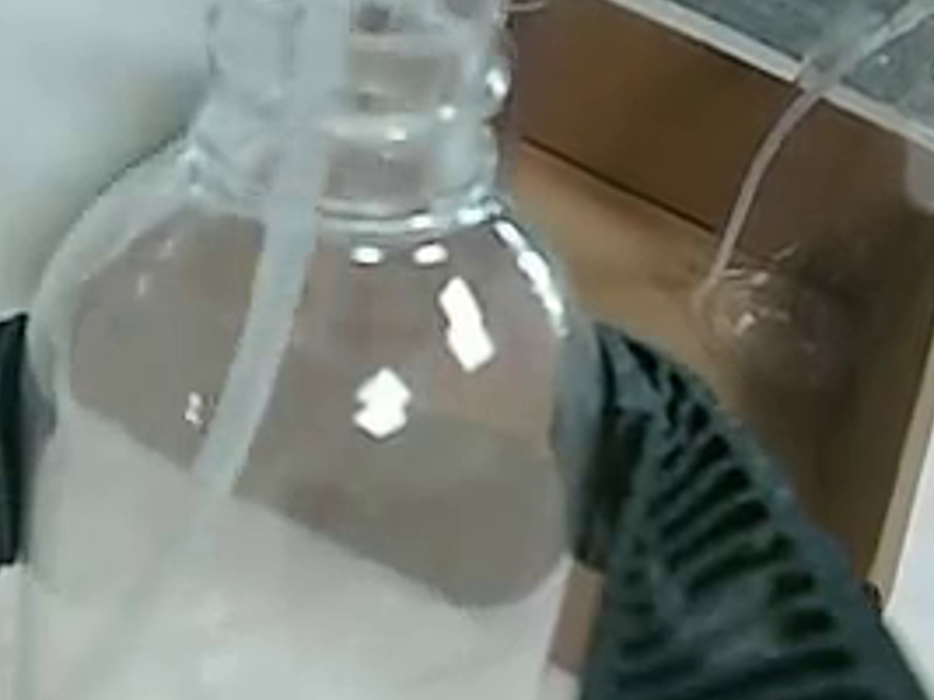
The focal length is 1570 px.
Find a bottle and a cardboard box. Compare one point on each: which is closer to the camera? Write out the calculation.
Bottle: at (281, 673), depth ~ 12.3 cm
Cardboard box: at (638, 120), depth ~ 39.0 cm
Comparison: 12.3 < 39.0
Closer to the camera: bottle
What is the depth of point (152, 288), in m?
0.118
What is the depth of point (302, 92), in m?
0.111
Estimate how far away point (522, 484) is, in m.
0.120
